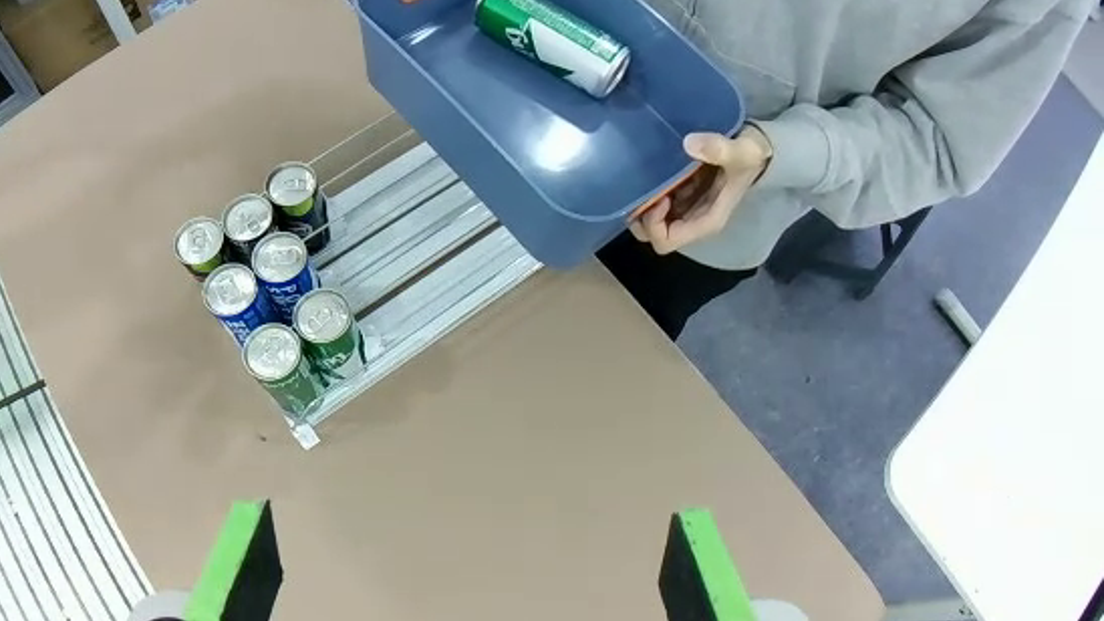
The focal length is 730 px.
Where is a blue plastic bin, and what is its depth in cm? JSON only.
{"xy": [565, 162], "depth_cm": 59.3}
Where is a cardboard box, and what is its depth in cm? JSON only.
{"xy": [59, 31], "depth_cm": 179.5}
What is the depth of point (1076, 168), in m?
1.952
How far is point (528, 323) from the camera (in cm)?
77.2
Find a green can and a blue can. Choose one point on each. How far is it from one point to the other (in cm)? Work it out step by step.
Green can: pixel (577, 51), depth: about 56.9 cm
Blue can: pixel (283, 267), depth: about 64.1 cm
Difference in the image plane: about 31.1 cm
Depth difference = 64.1 - 56.9 = 7.2 cm
Total distance = sqrt(difference in the image plane^2 + depth difference^2) = sqrt(31.1^2 + 7.2^2) = 31.9 cm
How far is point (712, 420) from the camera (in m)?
0.733
